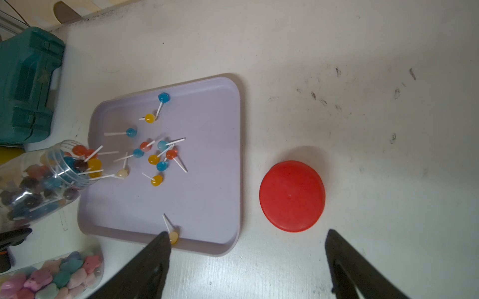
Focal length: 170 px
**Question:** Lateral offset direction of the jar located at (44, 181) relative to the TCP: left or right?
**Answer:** Left.

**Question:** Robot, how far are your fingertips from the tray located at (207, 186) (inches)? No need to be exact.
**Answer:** Approximately 6 inches.

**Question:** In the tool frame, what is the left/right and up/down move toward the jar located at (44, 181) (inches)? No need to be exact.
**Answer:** 10 inches left, then 2 inches down.

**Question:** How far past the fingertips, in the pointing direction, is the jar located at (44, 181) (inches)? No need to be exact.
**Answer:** Approximately 4 inches.

